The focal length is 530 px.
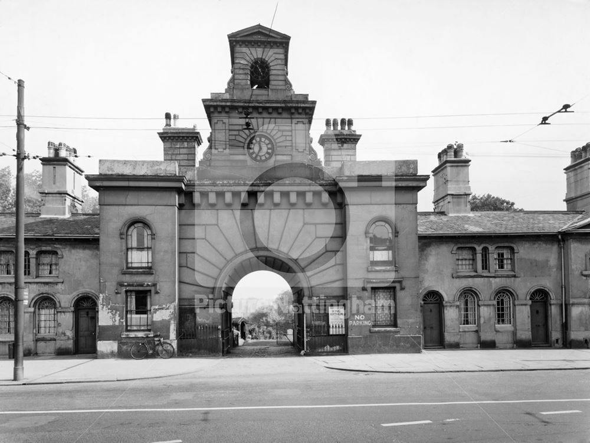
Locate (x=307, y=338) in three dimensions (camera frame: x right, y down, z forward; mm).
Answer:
(527, 5076, 23125)

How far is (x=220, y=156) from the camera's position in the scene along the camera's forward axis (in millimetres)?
24891

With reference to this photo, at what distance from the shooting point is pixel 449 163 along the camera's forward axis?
2938 centimetres

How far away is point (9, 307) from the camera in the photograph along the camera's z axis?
25.0 metres

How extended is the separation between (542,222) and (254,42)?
17.5 metres

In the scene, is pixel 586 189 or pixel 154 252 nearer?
pixel 154 252

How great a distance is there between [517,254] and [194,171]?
16.4m

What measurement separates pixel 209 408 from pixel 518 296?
1912cm

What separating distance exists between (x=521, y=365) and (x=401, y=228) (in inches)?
292

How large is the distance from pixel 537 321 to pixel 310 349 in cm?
1211

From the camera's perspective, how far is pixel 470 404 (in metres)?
12.7

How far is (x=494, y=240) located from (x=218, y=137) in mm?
14559

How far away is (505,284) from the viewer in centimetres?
2645

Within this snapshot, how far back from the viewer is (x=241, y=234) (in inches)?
931

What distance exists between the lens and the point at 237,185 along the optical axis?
23422 millimetres

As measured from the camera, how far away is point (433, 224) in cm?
2722

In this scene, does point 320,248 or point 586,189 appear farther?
point 586,189

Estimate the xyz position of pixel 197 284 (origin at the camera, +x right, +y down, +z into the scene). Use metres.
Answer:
(-4.28, 2.75, 23.27)

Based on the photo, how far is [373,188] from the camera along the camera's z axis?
2355cm

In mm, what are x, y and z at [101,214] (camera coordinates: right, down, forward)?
(-8374, -319, 22938)

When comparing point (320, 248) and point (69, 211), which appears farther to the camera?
point (69, 211)
